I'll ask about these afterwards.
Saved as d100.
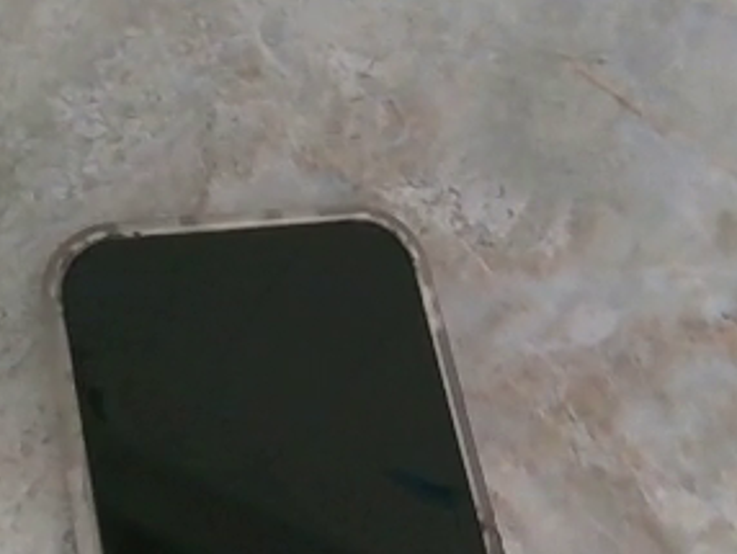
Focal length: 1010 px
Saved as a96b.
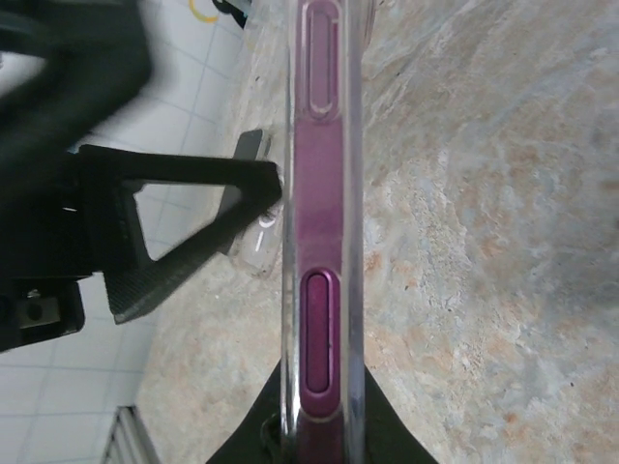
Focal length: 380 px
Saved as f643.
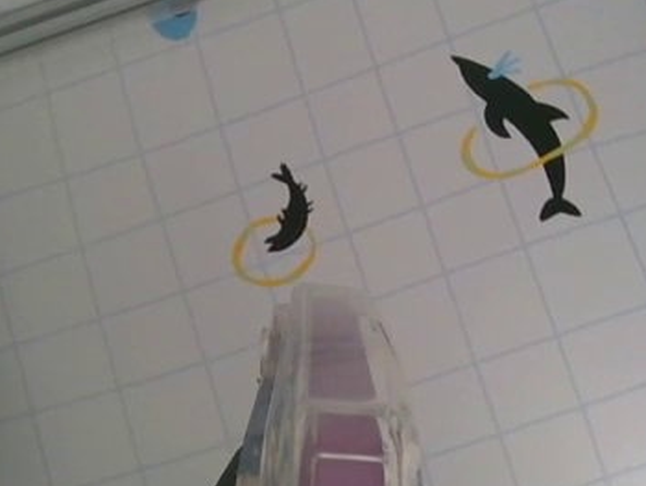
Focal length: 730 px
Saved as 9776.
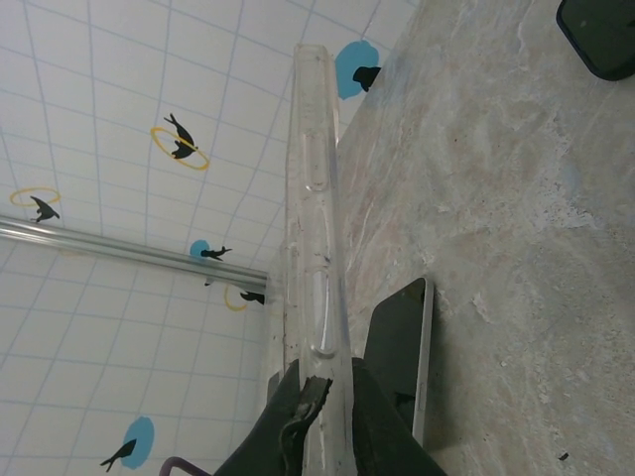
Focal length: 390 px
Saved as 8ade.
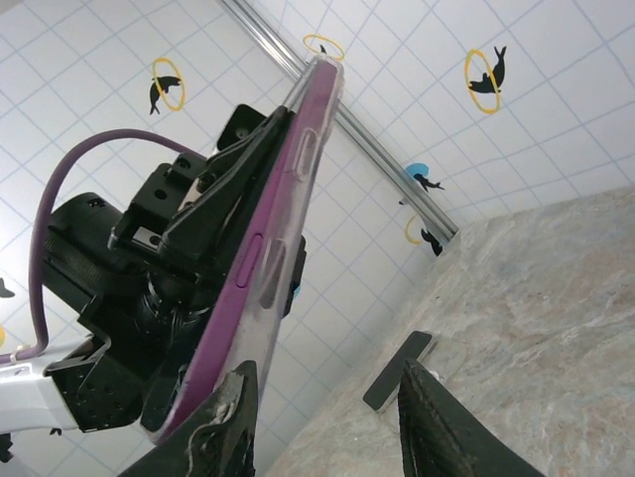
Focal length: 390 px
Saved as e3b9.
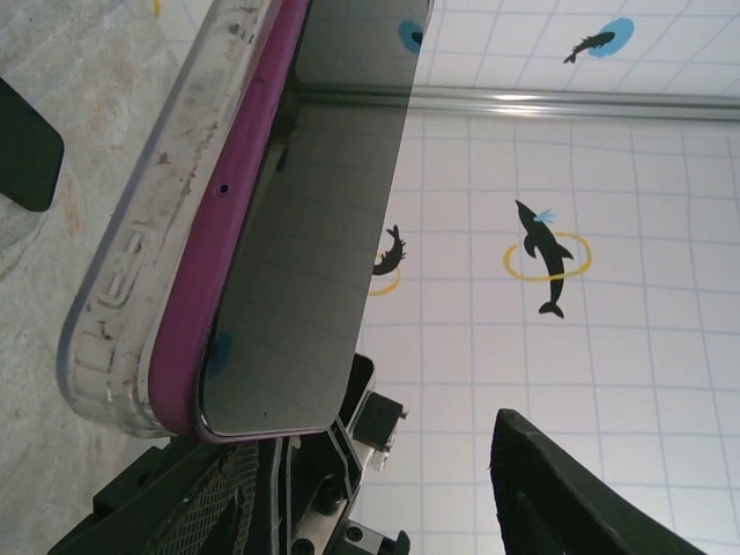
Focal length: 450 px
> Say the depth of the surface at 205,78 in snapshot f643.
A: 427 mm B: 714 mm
B
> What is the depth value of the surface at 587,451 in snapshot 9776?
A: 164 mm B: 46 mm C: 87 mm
A
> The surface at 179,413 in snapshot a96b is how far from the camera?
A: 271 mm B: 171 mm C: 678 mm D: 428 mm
D
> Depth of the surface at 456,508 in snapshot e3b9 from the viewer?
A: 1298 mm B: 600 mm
B
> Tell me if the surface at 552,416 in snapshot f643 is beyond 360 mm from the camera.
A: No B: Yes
B
